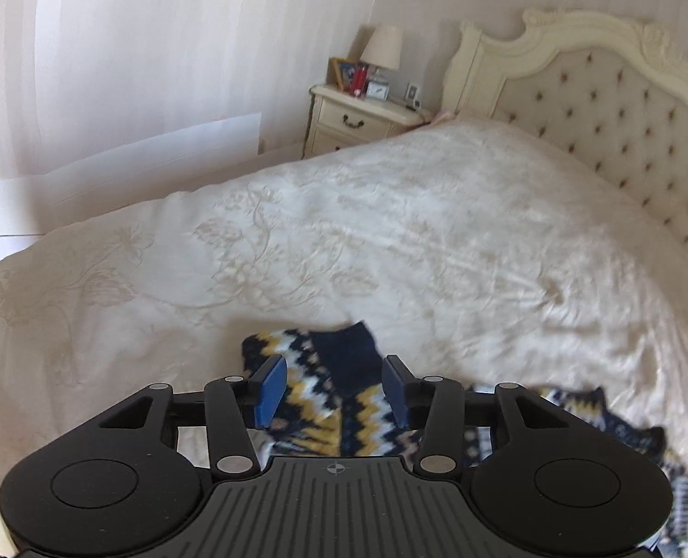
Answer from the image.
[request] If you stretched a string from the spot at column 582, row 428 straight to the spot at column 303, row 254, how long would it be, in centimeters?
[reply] 36.9
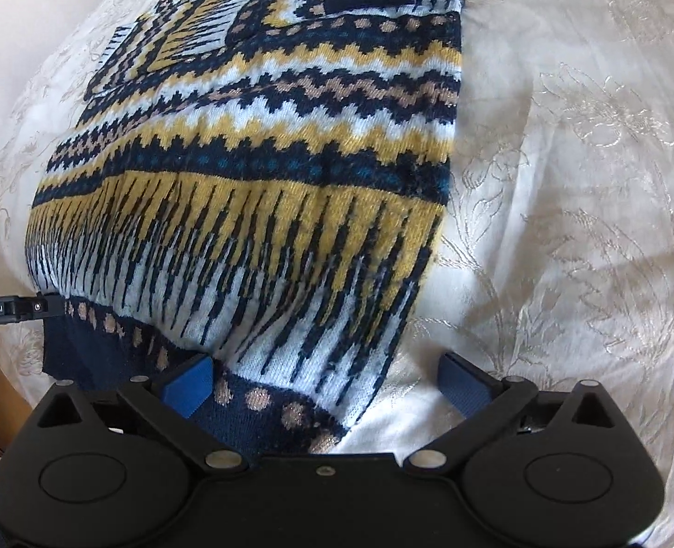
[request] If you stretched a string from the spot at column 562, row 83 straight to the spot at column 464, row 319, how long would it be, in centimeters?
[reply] 12.9
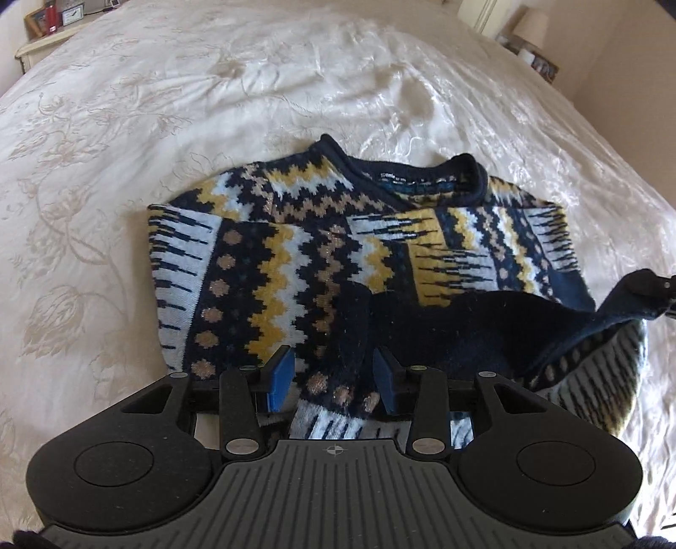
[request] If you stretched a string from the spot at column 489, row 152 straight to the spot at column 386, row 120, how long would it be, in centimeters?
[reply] 15.8
